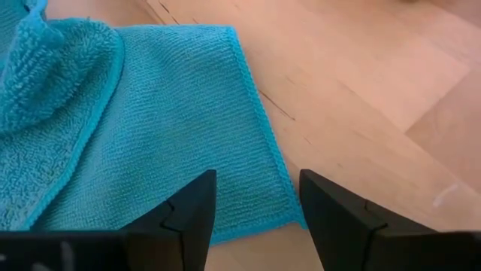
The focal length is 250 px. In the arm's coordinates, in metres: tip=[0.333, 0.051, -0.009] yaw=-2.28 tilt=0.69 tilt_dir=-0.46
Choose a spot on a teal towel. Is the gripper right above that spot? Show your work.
Teal towel: pixel (132, 112)
Where the gripper would land: (263, 179)
Error right in the image: about -0.065 m
Error up in the image: about 0.034 m
Image right, in the arm's axes = (cos(yaw), sin(yaw)) = (cos(-2.28), sin(-2.28)) = (-0.651, -0.759)
Image up, in the arm's axes = (-sin(yaw), cos(yaw)) = (0.759, -0.651)
Move = error right * image right + error up * image up = -0.065 * (-0.651, -0.759) + 0.034 * (0.759, -0.651) = (0.068, 0.027) m
Goal = tip + move = (0.333, 0.051) + (0.068, 0.027) = (0.401, 0.078) m
Length of the move = sqrt(0.068^2 + 0.027^2) = 0.073 m
Lined up (within 0.02 m)? 0.073 >= 0.02, so no
